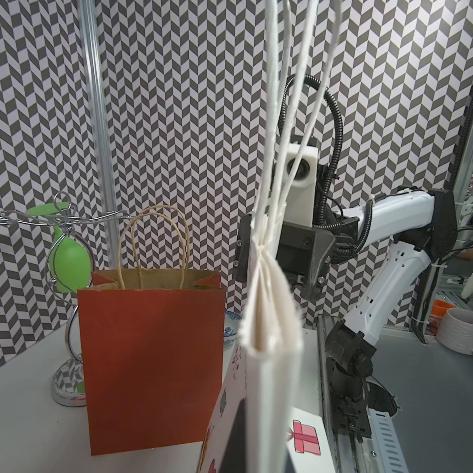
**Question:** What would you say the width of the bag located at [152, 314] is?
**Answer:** 20.3 centimeters.

